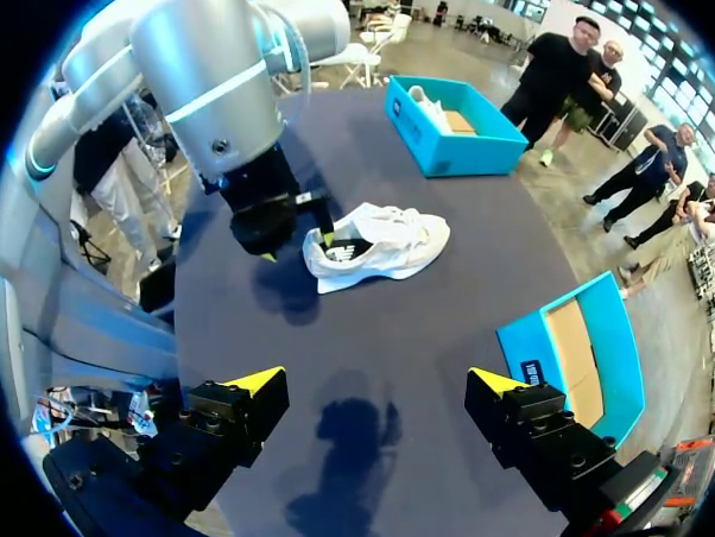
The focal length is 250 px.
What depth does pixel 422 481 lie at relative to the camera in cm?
31.0

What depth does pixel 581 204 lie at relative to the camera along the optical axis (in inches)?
68.36

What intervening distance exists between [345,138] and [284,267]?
431 mm

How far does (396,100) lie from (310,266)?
0.587 m

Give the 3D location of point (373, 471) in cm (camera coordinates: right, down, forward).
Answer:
(1.9, 34.3, 32.3)

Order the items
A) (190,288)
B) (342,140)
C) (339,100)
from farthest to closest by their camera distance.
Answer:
(339,100) > (342,140) > (190,288)

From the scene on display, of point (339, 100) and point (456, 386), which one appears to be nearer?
point (456, 386)

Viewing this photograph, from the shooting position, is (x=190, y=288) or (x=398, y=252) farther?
(x=190, y=288)

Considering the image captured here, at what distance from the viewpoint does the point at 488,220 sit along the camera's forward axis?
0.549 metres

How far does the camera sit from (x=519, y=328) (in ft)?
1.178

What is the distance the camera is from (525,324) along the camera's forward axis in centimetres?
34.2

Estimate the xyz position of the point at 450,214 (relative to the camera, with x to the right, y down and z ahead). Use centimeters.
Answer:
(21.7, -13.0, 55.1)

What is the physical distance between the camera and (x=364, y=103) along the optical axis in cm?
76.4

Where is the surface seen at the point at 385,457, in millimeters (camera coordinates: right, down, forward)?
(41, 321, 334)

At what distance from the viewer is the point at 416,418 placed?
1.199ft

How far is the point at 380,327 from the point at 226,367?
30.1 cm

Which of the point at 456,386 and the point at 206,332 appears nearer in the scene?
the point at 456,386

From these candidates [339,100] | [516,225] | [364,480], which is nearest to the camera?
[364,480]

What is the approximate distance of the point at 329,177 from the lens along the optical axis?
589mm

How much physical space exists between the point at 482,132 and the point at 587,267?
5.640 feet

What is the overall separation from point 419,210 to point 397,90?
404 millimetres

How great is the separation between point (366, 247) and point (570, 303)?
0.524 m

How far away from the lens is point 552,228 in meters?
1.562
